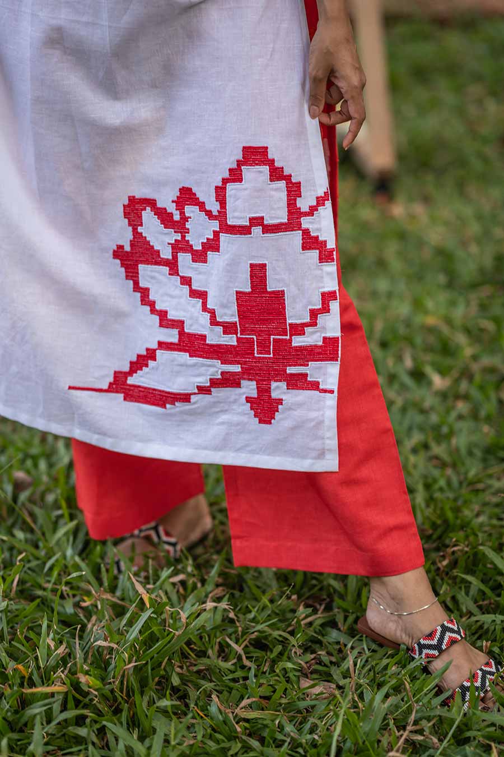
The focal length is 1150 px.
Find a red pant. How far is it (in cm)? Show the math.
Location: (284, 499)
Edges: (79, 502), (402, 480)
Size in pixels = √((402 − 79)² + (502 − 480)²) = 324 px
Real size ≈ 38.8 cm
Depth = focal length × real size ÷ size in pixels = 1150 × 38.8 ÷ 324 = 137.7 cm
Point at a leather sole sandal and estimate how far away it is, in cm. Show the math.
Location: (156, 541)
Edges: (114, 558), (211, 531)
Size in pixels = √((211 − 114)² + (558 − 531)²) = 101 px
Real size ≈ 13.8 cm
Depth = focal length × real size ÷ size in pixels = 1150 × 13.8 ÷ 101 = 157.1 cm
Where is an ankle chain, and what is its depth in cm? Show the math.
Location: (404, 613)
Edges: (369, 598), (430, 607)
Size in pixels = √((430 − 369)² + (607 − 598)²) = 62 px
Real size ≈ 7.1 cm
Depth = focal length × real size ÷ size in pixels = 1150 × 7.1 ÷ 62 = 131.7 cm
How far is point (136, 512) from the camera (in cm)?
154.3
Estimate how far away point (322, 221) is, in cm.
124.3
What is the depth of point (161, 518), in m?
1.605
